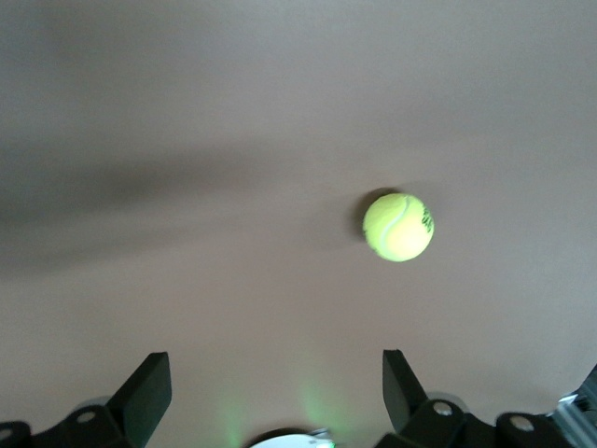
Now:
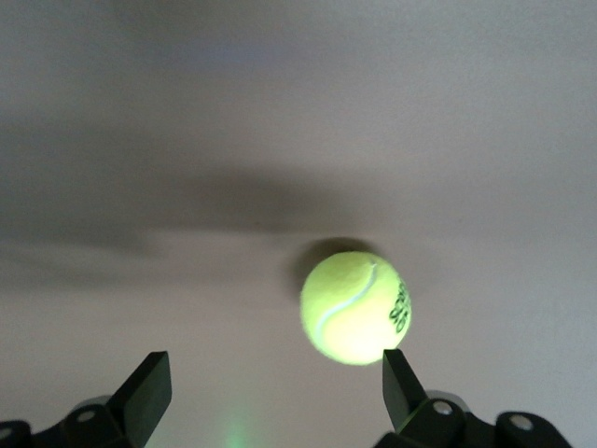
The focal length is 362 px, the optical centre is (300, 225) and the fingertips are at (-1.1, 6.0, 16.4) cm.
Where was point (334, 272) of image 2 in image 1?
[383, 205]
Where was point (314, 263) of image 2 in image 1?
[367, 206]
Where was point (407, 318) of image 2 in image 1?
[432, 224]
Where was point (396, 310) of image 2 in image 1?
[425, 218]
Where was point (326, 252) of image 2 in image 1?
[373, 198]
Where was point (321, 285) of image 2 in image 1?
[376, 215]
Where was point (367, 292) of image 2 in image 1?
[406, 211]
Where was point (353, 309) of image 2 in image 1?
[401, 221]
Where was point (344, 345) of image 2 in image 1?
[400, 245]
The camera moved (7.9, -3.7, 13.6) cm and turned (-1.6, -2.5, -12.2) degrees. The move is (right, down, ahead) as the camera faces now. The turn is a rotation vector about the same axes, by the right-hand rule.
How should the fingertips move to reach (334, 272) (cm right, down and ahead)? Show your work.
Match in image 1: (383, 205)
Lens distortion: small
With the camera's turn undone = (383, 205) rotated by (1.6, 2.5, 12.2) degrees = (403, 215)
Disparity in x = 403 - 334 = 69 px
Pixels from centre = 403 - 300 = 103 px
Depth = (focal length * move right - pixels from centre * move ahead) / disparity = (362 * 7.9 - 103 * 13.6) / 69 = (2859.8 - 1400.8) / 69 = 1459 / 69 = 21.1 cm
Right of the camera = (x - centre x) * depth / focal length = (334 - 300) * 21.1 / 362 = 2.0 cm
Down from the camera = (y - centre y) * depth / focal length = (272 - 225) * 21.1 / 362 = 2.7 cm
Offset = (right, down, depth) - fingertips = (2.0, 2.7, 21.1) - (-1.1, 6.0, 16.4) = (3.1, -3.3, 4.7) cm
If I closed now, would that point be between the fingertips? no
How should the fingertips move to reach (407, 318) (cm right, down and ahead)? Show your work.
Match in image 1: (432, 224)
Lens distortion: small
With the camera's turn undone = (432, 224) rotated by (1.6, 2.5, 12.2) degrees = (448, 244)
Disparity in y = 244 - 318 = -74 px
Pixels from centre = 244 - 225 = 19 px
Depth = (focal length * move down - pixels from centre * move ahead) / disparity = (362 * (-3.7) - 19 * 13.6) / (-74) = (-1339.4 - 258.4) / (-74) = -1597.8 / (-74) = 21.6 cm
Right of the camera = (x - centre x) * depth / focal length = (407 - 300) * 21.6 / 362 = 6.4 cm
Down from the camera = (y - centre y) * depth / focal length = (318 - 225) * 21.6 / 362 = 5.5 cm
Offset = (right, down, depth) - fingertips = (6.4, 5.5, 21.6) - (-1.1, 6.0, 16.4) = (7.5, -0.5, 5.2) cm
If I closed now, would that point be between the fingertips? no
